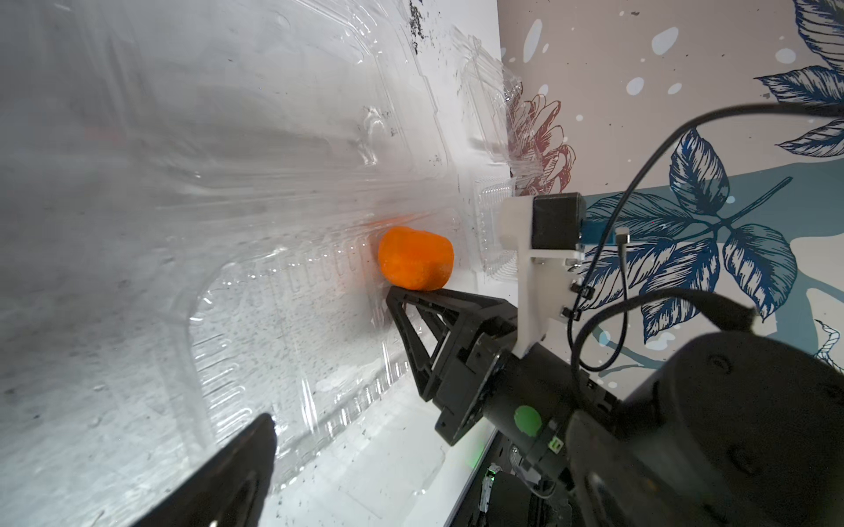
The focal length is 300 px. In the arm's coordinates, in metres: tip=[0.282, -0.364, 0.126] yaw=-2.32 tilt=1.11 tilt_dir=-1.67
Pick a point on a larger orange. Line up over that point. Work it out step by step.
Larger orange: pixel (414, 253)
Spot straight below the gripper: (241, 374)
Gap right in the picture ~ 0.097 m
Gap up in the picture ~ 0.066 m
Picture right, in the arm's axes = (cos(yaw), sin(yaw)) = (cos(-2.32), sin(-2.32)) = (-0.681, -0.732)
Picture up, in the arm's axes = (-sin(yaw), cos(yaw)) = (0.732, -0.681)
Move = gap right * picture right + gap up * picture up = 0.097 * (-0.681, -0.732) + 0.066 * (0.732, -0.681) = (-0.018, -0.116) m
New position = tip + move = (0.282, -0.364) + (-0.018, -0.116) = (0.264, -0.480) m
Length of the move = sqrt((-0.018)**2 + (-0.116)**2) = 0.117 m
Lined up before moving (within 0.02 m)? 0.117 >= 0.02, so no
